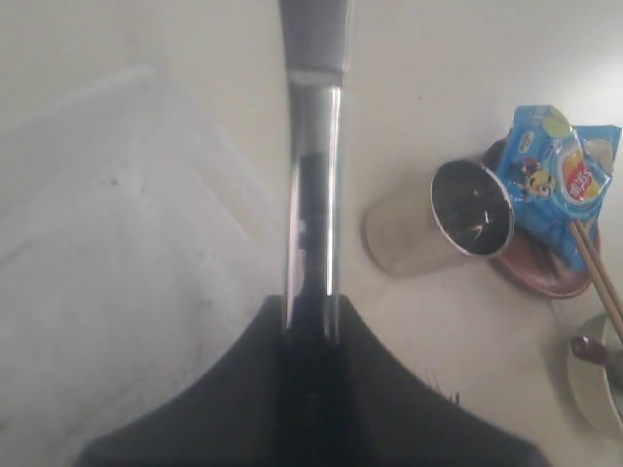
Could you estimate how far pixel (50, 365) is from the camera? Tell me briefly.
Pixel (50, 365) has a depth from the camera of 0.269 meters.
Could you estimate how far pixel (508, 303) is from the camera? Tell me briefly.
Pixel (508, 303) has a depth from the camera of 0.423 meters.
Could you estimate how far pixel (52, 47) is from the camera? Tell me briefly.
Pixel (52, 47) has a depth from the camera of 0.343 meters.
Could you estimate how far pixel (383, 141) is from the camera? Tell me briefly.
Pixel (383, 141) has a depth from the camera of 0.435 meters.
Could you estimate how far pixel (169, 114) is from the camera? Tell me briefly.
Pixel (169, 114) has a depth from the camera of 0.356 meters.
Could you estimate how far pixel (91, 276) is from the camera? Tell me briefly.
Pixel (91, 276) has a depth from the camera of 0.295 meters.
